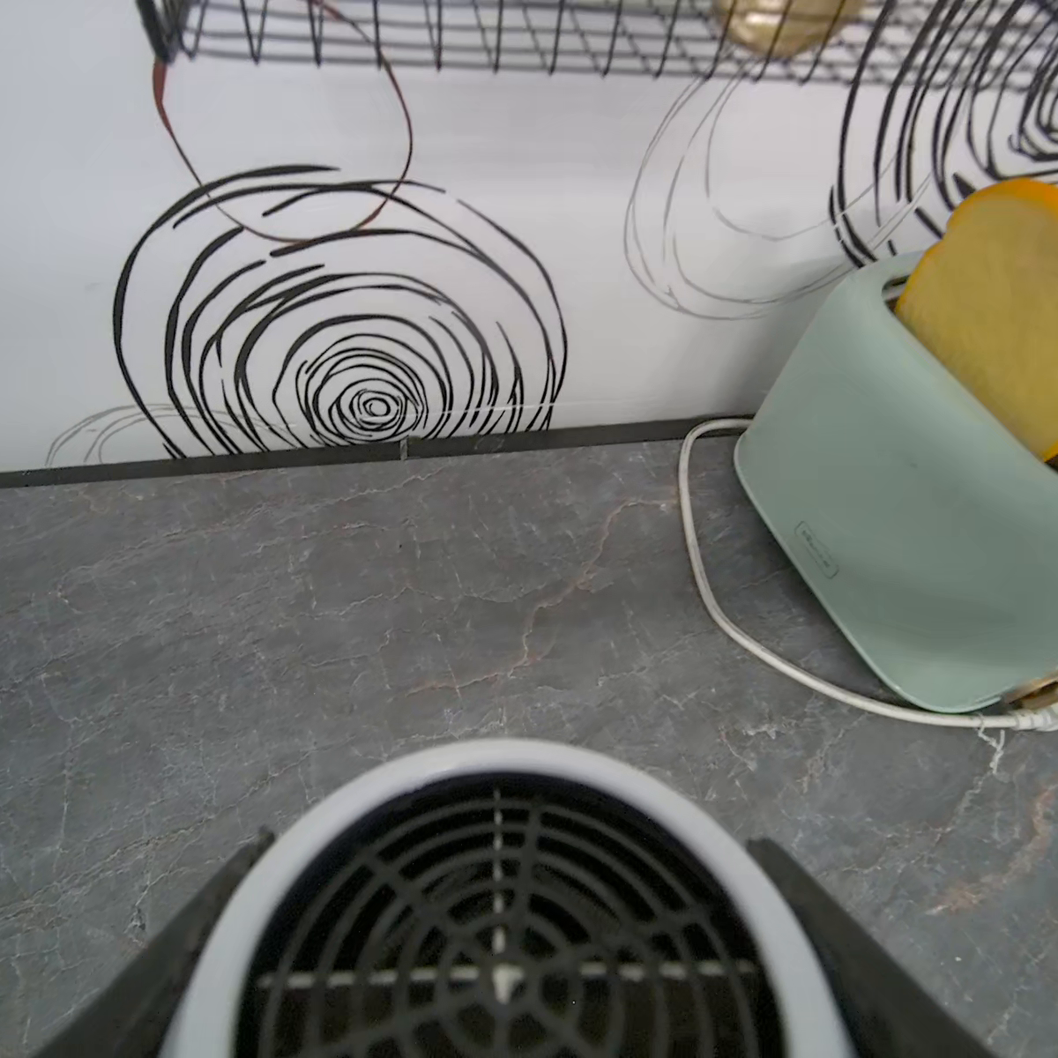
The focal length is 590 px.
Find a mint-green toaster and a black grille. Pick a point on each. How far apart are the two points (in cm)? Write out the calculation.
Mint-green toaster: pixel (980, 563), depth ≈ 30.0 cm
Black grille: pixel (504, 920), depth ≈ 7.2 cm
Offset across the image ≈ 24.4 cm
Depth offset = 30.0 − 7.2 = 22.8 cm
Straight-line distance = √(offset across the image² + depth offset²) = √(24.4² + 22.8²) = 33.4 cm
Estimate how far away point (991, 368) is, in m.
0.292
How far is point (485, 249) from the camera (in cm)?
37.8
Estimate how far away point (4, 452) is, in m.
0.439
